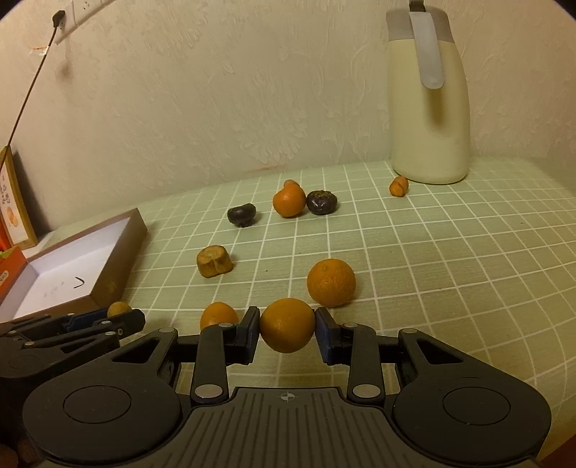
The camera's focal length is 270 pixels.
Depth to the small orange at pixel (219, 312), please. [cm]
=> 19.9
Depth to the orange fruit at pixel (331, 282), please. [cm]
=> 19.9
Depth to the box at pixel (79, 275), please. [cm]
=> 33.9
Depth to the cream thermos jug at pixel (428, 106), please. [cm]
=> 27.6
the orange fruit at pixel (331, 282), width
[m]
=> 0.038
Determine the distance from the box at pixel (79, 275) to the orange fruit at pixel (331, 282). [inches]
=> 15.5
